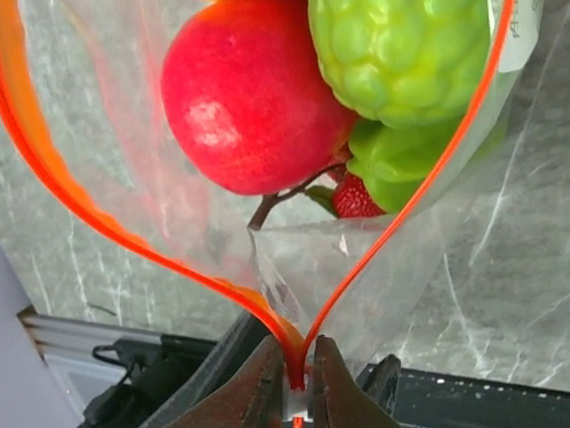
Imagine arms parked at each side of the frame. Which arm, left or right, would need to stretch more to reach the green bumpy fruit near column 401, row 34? Left
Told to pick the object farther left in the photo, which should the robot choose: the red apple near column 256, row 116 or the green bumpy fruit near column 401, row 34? The red apple
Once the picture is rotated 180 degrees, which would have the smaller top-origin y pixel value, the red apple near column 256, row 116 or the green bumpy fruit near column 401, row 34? The red apple
